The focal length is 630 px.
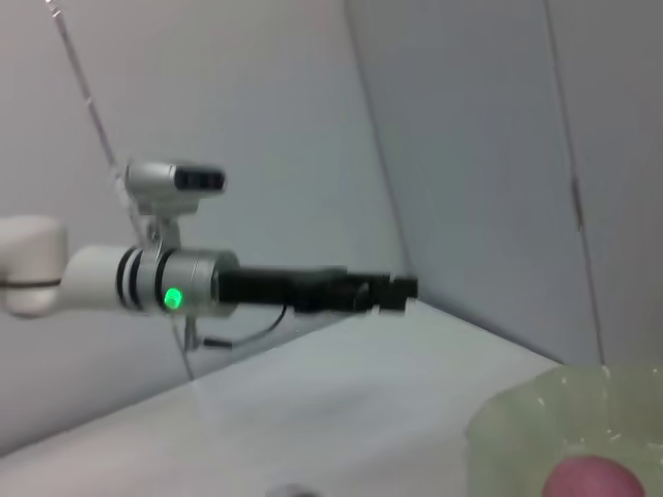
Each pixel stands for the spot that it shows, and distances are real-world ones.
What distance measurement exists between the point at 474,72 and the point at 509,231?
17.1 cm

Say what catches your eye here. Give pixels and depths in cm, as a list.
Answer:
- peach [596,481]: 40.6 cm
- fruit plate [539,409]: 53.0 cm

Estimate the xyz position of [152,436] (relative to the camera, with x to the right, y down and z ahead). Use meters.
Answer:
(-0.212, 0.213, 0.722)

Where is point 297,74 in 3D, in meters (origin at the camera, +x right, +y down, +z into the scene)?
(-0.055, -0.238, 0.851)

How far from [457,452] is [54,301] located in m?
0.367

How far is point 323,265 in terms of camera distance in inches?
36.13

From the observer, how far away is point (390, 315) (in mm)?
900

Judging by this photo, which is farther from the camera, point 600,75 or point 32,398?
point 32,398

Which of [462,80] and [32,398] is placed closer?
[462,80]

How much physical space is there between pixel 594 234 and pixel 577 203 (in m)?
0.031

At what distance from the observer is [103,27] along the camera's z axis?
2.458 feet

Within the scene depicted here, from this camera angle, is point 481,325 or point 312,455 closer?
point 312,455

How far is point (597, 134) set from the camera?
0.515 meters

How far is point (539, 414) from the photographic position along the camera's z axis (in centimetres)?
52.8

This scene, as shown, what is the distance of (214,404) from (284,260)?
22.7 cm

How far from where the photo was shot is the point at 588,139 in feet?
1.726

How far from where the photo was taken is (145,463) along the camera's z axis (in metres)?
0.670

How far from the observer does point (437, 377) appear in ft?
2.295
